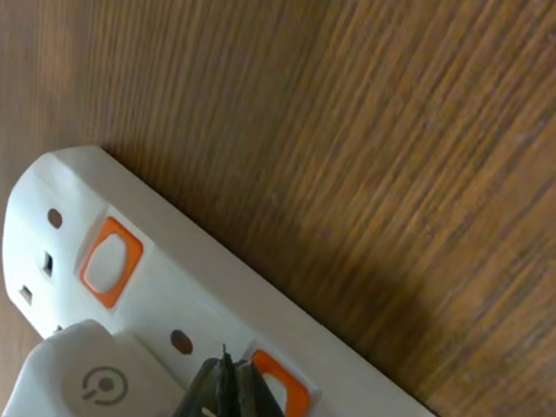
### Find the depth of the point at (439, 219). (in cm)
~9.2 centimetres

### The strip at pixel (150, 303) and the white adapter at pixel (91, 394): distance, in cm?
~2.7 centimetres

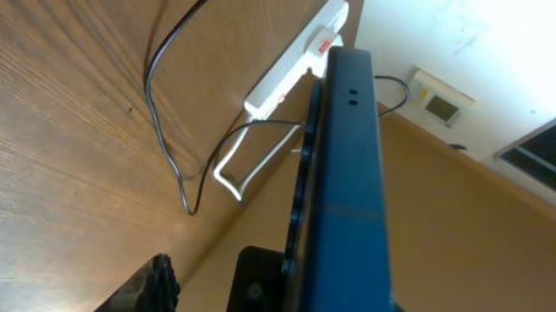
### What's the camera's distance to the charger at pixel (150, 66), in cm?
~30.9 centimetres

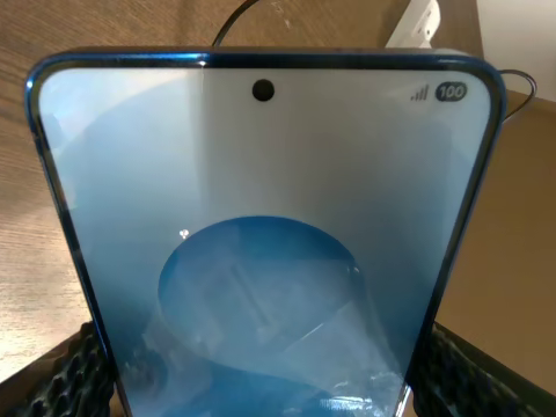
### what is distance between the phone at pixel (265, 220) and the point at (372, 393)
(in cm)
~5.7 centimetres

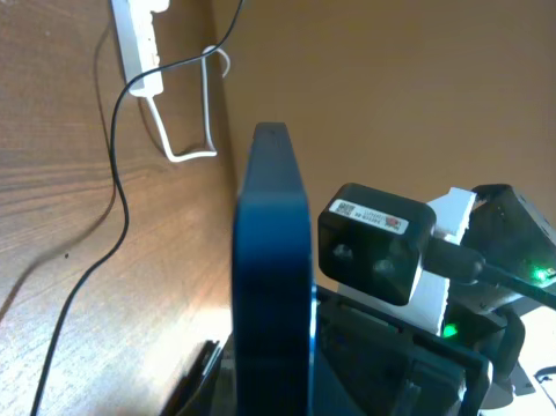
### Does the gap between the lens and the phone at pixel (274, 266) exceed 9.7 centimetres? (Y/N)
N

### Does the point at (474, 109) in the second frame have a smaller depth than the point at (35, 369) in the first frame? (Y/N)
N

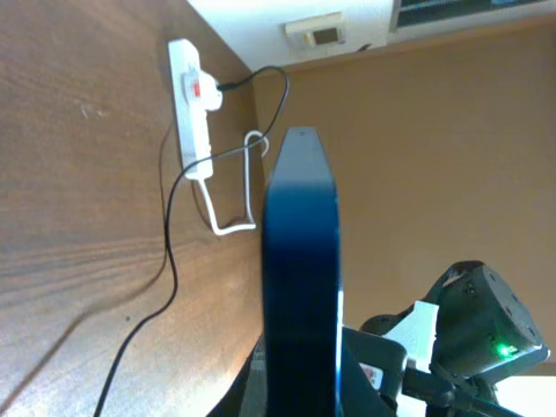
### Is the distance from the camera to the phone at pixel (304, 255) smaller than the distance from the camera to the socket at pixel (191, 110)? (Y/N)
Y

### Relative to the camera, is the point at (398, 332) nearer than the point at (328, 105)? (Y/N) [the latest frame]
Y

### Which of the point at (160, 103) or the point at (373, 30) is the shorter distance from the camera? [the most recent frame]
the point at (160, 103)

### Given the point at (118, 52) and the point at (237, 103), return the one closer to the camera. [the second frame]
the point at (118, 52)

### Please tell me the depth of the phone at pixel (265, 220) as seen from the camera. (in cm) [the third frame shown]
~7.2 centimetres

